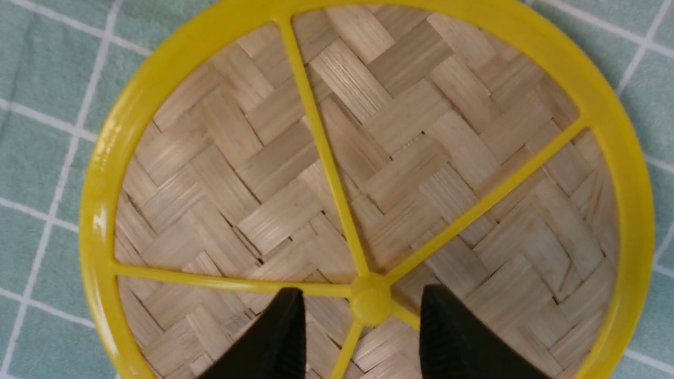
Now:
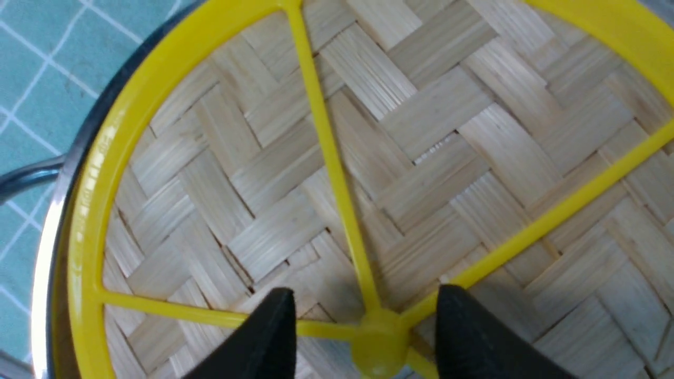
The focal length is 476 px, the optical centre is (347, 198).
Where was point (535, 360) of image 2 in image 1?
on the gripper
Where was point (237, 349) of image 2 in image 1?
on the gripper
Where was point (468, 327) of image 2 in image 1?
on the gripper
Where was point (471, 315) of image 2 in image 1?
on the gripper
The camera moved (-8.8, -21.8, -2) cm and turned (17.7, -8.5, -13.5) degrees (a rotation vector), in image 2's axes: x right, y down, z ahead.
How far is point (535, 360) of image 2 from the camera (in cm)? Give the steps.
Same point in image 1: it moves with the camera, so can't triangulate
Depth ≈ 8.1 cm
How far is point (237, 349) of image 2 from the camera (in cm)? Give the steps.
Same point in image 1: it moves with the camera, so can't triangulate
Depth ≈ 8.6 cm
